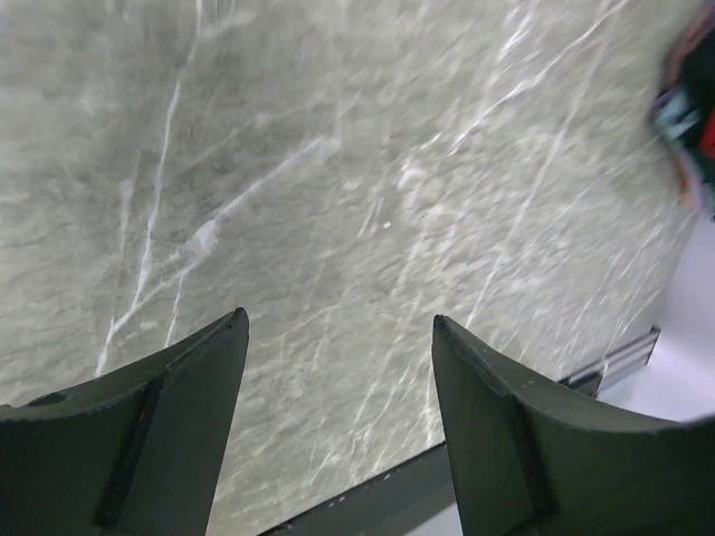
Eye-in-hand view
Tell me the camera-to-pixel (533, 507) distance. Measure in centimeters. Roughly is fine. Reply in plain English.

I'd estimate 7 cm.

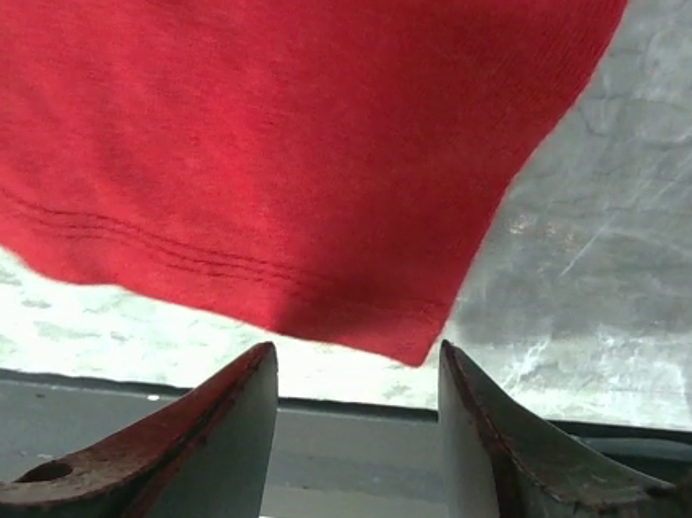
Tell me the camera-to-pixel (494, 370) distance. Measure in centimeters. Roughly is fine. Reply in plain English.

I'd estimate 16 cm.

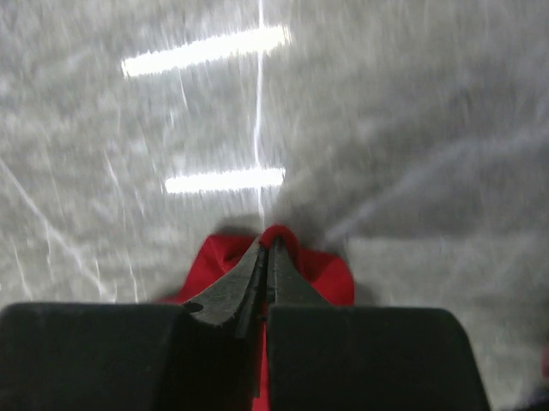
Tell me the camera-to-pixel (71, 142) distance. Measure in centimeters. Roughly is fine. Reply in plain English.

I'd estimate 16 cm.

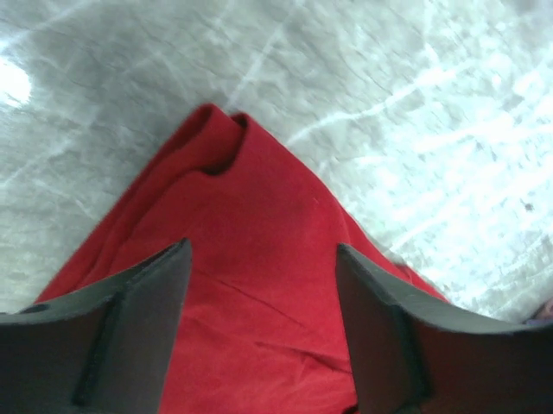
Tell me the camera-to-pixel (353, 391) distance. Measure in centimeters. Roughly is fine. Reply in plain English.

I'd estimate 36 cm.

